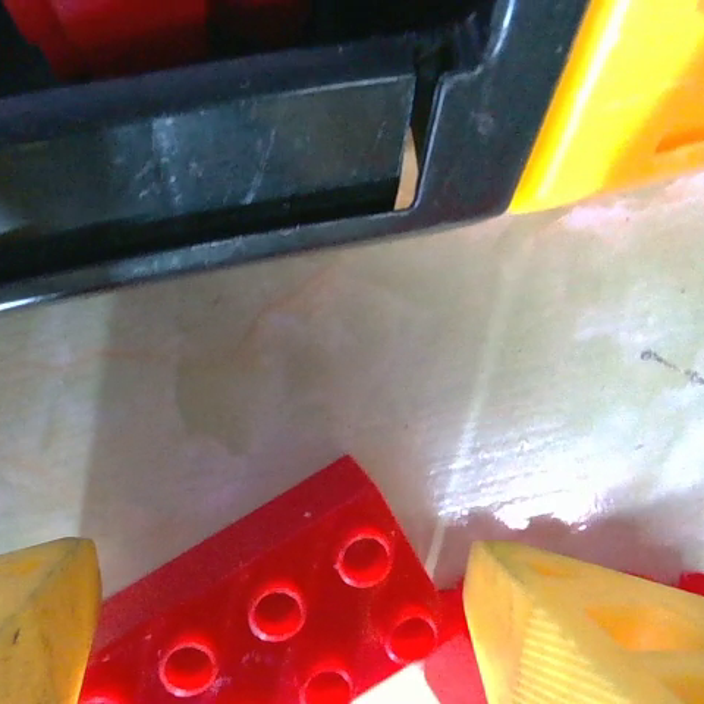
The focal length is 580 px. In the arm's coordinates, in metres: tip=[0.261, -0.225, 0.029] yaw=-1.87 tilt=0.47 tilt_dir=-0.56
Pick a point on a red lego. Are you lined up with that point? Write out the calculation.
Red lego: at (245, 631)
Spot straight below the gripper: (280, 531)
Error right in the image ≈ -0.006 m
Error up in the image ≈ -0.014 m
Image right, in the arm's axes = (cos(yaw), sin(yaw)) = (cos(-1.87), sin(-1.87)) = (-0.295, -0.956)
Image up, in the arm's axes = (-sin(yaw), cos(yaw)) = (0.956, -0.295)
Move = error right * image right + error up * image up = -0.006 * (-0.295, -0.956) + (-0.014) * (0.956, -0.295) = (-0.012, 0.010) m
New position = tip + move = (0.261, -0.225) + (-0.012, 0.010) = (0.249, -0.215) m
Distance to move = sqrt((-0.012)^2 + 0.010^2) = 0.016 m
Lined up (within 0.02 m)? 0.016 < 0.02, so yes
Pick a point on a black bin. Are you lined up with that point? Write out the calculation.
Black bin: at (172, 147)
Spot straight below the gripper: (280, 531)
Error right in the image ≈ -0.016 m
Error up in the image ≈ 0.054 m
Image right, in the arm's axes = (cos(yaw), sin(yaw)) = (cos(-1.87), sin(-1.87)) = (-0.295, -0.956)
Image up, in the arm's axes = (-sin(yaw), cos(yaw)) = (0.956, -0.295)
Move = error right * image right + error up * image up = -0.016 * (-0.295, -0.956) + 0.054 * (0.956, -0.295) = (0.056, -0.001) m
New position = tip + move = (0.261, -0.225) + (0.056, -0.001) = (0.317, -0.226) m
Distance to move = sqrt(0.056^2 + (-0.001)^2) = 0.056 m
Lined up (within 0.02 m)? 0.056 >= 0.02, so no
